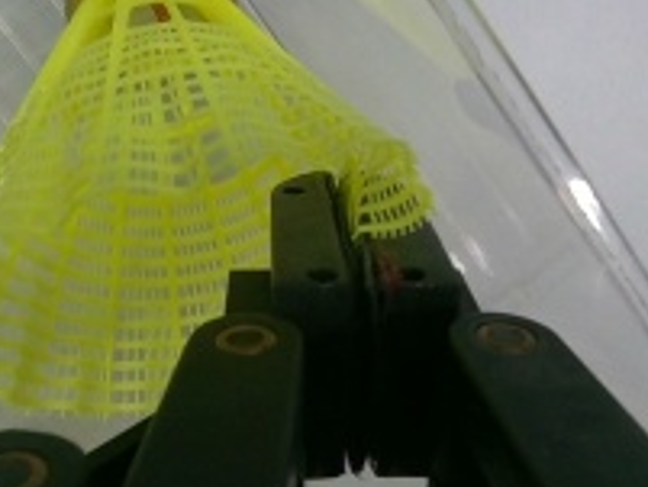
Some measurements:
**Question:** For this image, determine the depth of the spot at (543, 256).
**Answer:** About 15.5 cm

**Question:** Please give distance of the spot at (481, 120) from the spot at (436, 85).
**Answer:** About 1.2 cm

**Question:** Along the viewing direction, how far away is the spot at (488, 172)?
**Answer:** About 15.0 cm

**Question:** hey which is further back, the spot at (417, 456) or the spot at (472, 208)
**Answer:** The spot at (472, 208)

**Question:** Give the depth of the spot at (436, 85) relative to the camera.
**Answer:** About 14.5 cm

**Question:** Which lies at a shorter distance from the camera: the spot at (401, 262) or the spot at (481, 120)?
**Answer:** The spot at (401, 262)

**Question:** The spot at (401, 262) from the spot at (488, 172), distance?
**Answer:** About 6.8 cm

